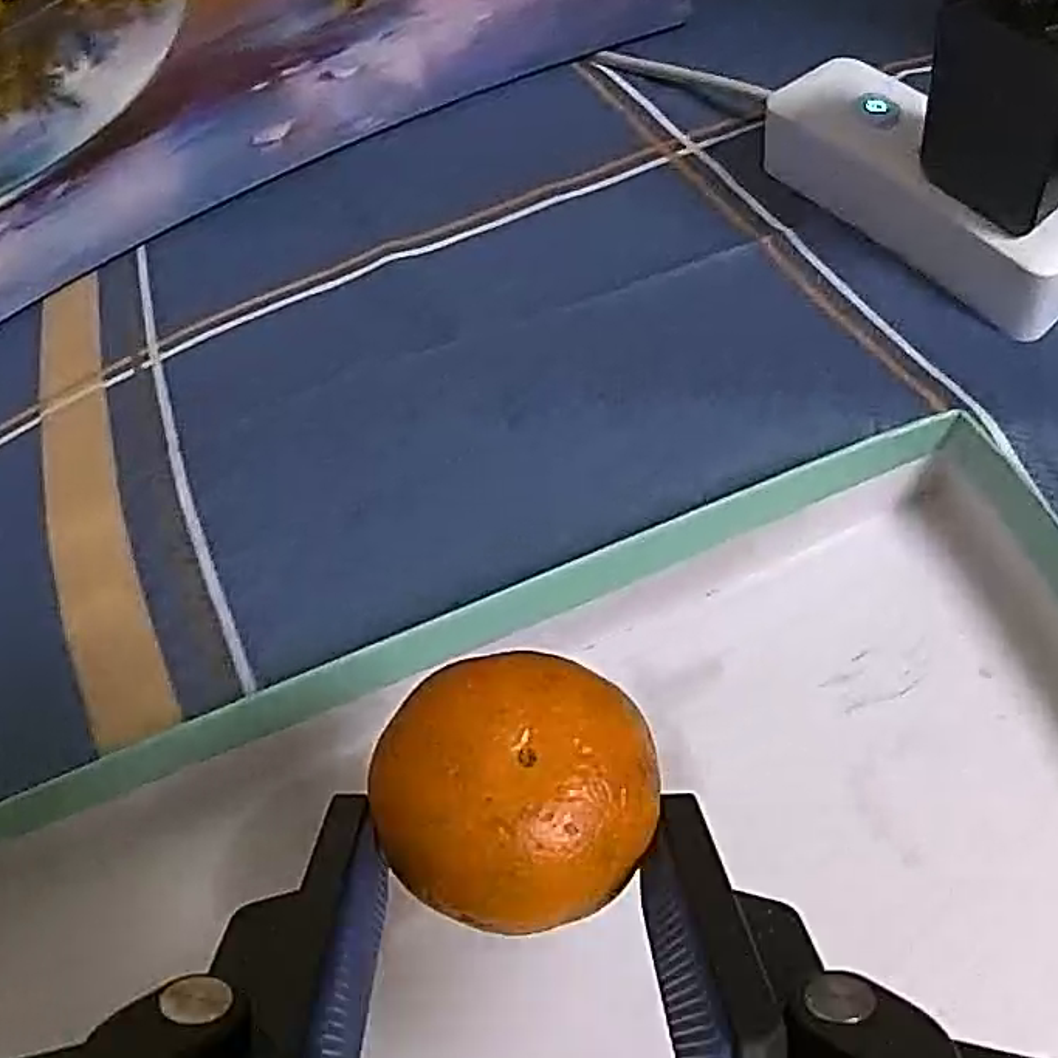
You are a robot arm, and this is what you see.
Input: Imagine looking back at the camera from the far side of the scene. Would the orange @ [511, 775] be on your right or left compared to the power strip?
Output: Right
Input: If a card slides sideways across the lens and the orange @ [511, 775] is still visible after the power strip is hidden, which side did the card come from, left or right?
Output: Right
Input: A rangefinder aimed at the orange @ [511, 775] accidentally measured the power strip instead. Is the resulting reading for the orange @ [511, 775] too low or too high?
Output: Too high
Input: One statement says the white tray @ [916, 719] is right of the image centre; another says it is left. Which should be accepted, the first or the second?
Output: The first
